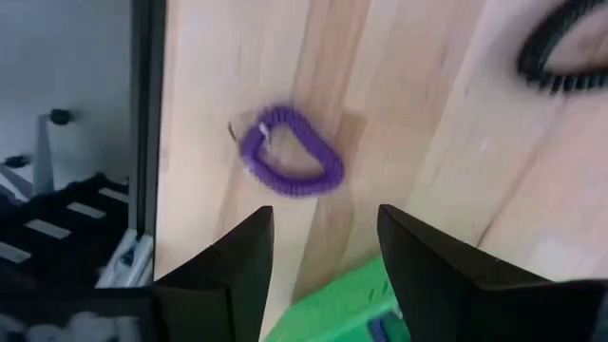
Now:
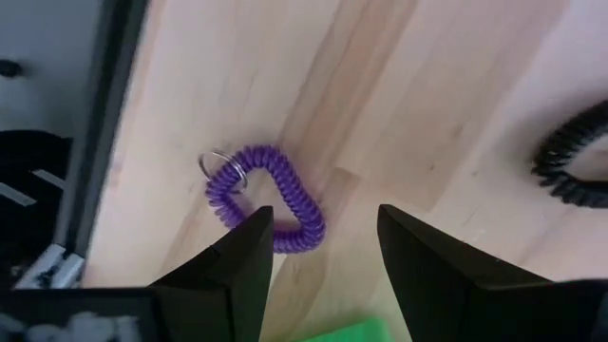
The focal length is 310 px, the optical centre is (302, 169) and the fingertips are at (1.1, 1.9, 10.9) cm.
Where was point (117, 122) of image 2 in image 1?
[160, 112]
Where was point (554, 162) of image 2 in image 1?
[535, 62]
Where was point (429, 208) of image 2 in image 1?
[433, 131]
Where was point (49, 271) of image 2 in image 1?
[129, 251]
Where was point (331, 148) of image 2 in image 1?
[336, 97]
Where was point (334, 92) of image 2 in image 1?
[329, 46]
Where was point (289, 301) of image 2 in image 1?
[327, 244]
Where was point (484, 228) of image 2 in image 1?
[487, 141]
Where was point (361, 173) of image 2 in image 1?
[366, 114]
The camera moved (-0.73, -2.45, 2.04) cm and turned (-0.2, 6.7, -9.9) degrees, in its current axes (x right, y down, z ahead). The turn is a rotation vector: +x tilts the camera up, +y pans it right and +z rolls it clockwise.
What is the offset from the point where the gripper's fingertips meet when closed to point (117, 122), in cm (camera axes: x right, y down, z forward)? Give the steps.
Match in image 1: (160, 112)
Lens distortion: small
Without the rotation = (160, 112) rotated by (0.2, -6.7, 9.9) degrees = (127, 79)
Parallax in y = 79 - 122 = -43 px
Pixels from centre = 79 - 169 = -90 px
Depth = (focal length * move down - pixels from centre * move ahead) / parallax = (310 * (-2.45) - (-90) * 2.04) / (-43) = (-759.5 - (-183.6)) / (-43) = -575.9 / (-43) = 13.4 cm
Right of the camera = (x - centre x) * depth / focal length = (117 - 302) * 13.4 / 310 = -8.0 cm
Down from the camera = (y - centre y) * depth / focal length = (122 - 169) * 13.4 / 310 = -2.0 cm
From the fingertips = (right, down, depth) - fingertips = (-8.0, -2.0, 13.4) - (1.1, 1.9, 10.9) = (-9.1, -3.9, 2.5) cm
If I closed now, would that point be between the fingertips? no
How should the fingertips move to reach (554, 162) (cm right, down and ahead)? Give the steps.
Match in image 1: (535, 62)
Lens distortion: small
Without the rotation = (535, 62) rotated by (0.2, -6.7, 9.9) degrees = (496, 105)
Parallax in x = 496 - 554 = -58 px
Pixels from centre = 496 - 302 = 194 px
Depth = (focal length * move right - pixels from centre * move ahead) / parallax = (310 * (-0.73) - 194 * 2.04) / (-58) = (-226.3 - 395.76) / (-58) = -622.06 / (-58) = 10.7 cm
Right of the camera = (x - centre x) * depth / focal length = (554 - 302) * 10.7 / 310 = 8.7 cm
Down from the camera = (y - centre y) * depth / focal length = (162 - 169) * 10.7 / 310 = -0.2 cm
From the fingertips = (right, down, depth) - fingertips = (8.7, -0.2, 10.7) - (1.1, 1.9, 10.9) = (7.6, -2.1, -0.2) cm
If I closed now, would that point be between the fingertips? no
